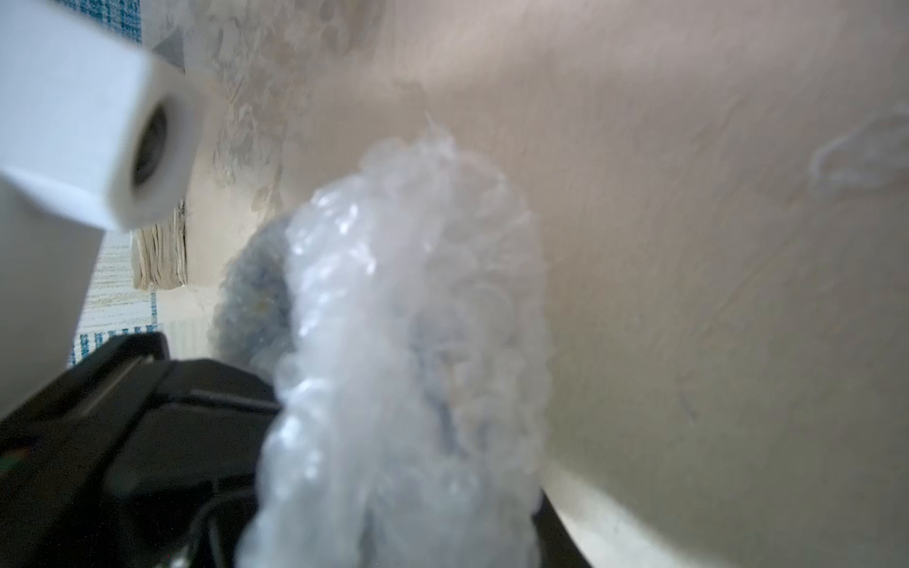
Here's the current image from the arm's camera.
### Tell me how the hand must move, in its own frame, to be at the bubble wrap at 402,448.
left by 9 mm, up by 36 mm, back by 23 mm

